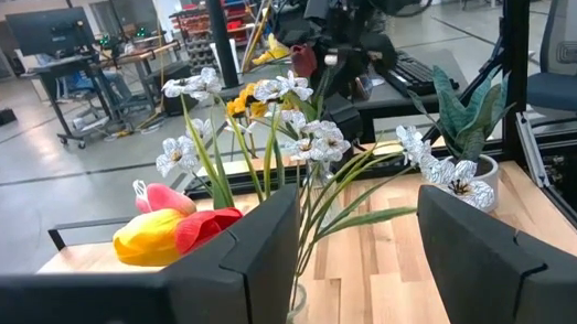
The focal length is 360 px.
If someone wants to set a spoon beside the bloom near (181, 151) on the side opposite the gripper, which side, left or right, in the camera's view should they use?
A) right
B) left
B) left
Is a leftward sweep from the image centre the one that risks meeting the bloom?
A) yes
B) no
A) yes
